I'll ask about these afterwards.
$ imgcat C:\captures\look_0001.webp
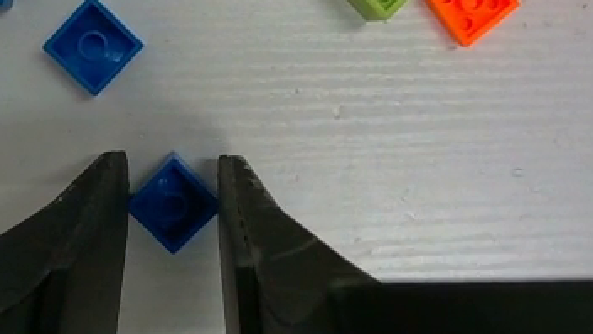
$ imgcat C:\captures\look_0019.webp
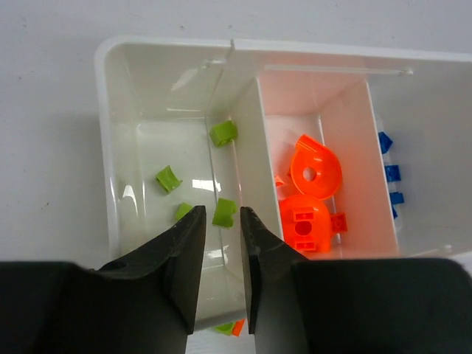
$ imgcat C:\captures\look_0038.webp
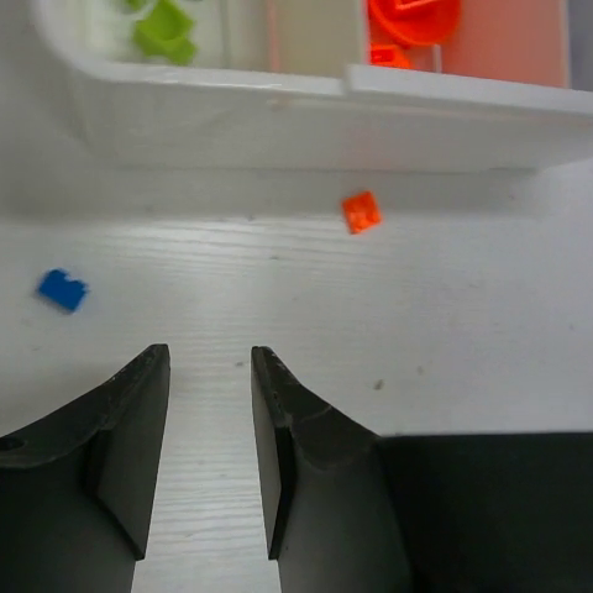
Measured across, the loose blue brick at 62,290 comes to 16 mm.
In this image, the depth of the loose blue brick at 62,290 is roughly 178 mm.
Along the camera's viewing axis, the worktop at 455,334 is 241 mm out.
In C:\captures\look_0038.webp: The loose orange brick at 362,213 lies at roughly 223 mm from the camera.
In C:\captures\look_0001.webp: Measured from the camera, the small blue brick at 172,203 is 149 mm away.
